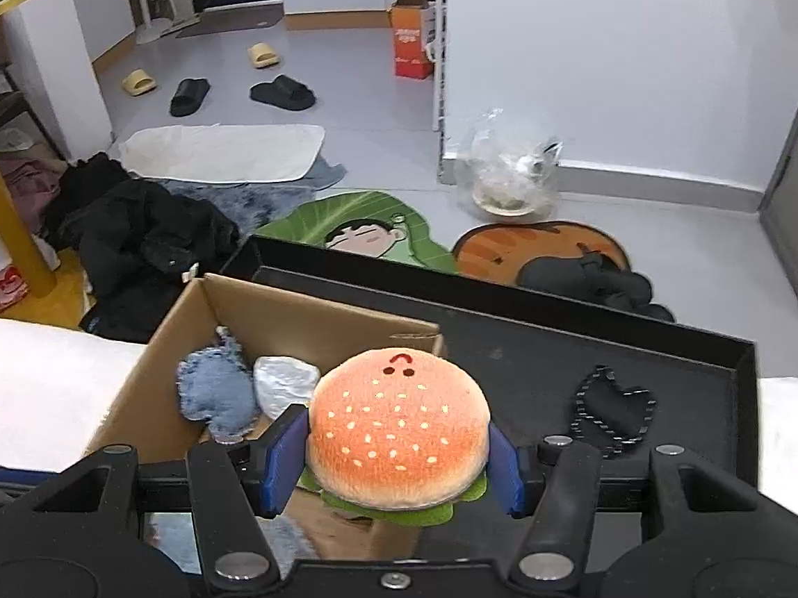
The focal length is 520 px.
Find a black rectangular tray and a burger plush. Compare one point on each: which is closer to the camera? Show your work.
Black rectangular tray: at (529, 346), depth ≈ 37.0 cm
Burger plush: at (398, 443), depth ≈ 12.0 cm
Compare the depths: 12.0 < 37.0
Closer to the camera: burger plush
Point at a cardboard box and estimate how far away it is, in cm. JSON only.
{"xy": [409, 17], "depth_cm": 159.3}
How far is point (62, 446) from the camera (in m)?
0.33
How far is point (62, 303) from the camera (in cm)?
102.0
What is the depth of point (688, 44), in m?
0.94
